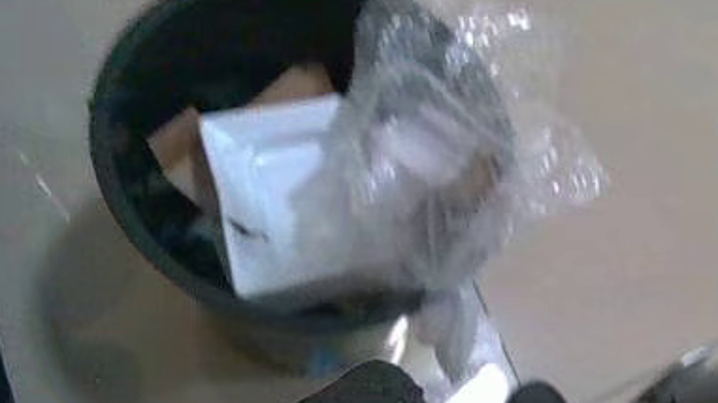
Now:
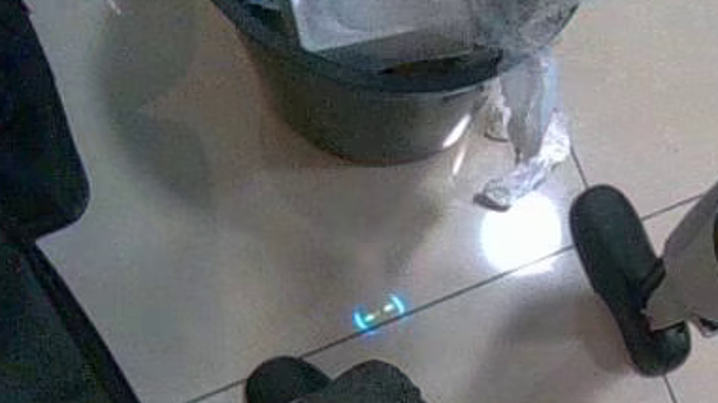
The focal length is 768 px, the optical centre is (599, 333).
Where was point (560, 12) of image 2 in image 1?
[480, 248]
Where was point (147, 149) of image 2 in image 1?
[81, 371]
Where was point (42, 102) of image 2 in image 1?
out of view
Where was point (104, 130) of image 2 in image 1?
[37, 356]
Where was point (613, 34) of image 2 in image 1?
[539, 239]
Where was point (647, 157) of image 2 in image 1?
[577, 350]
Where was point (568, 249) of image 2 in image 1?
out of view
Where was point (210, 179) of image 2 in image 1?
[143, 397]
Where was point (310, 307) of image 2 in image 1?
out of view
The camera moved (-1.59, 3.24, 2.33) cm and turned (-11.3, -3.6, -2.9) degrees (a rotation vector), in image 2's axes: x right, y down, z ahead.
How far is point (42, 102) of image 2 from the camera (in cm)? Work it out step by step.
In image 1: out of view, so can't triangulate
Estimated depth ≈ 50.4 cm
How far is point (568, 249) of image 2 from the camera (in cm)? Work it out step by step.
In image 1: out of view, so can't triangulate
Estimated depth ≈ 66.8 cm
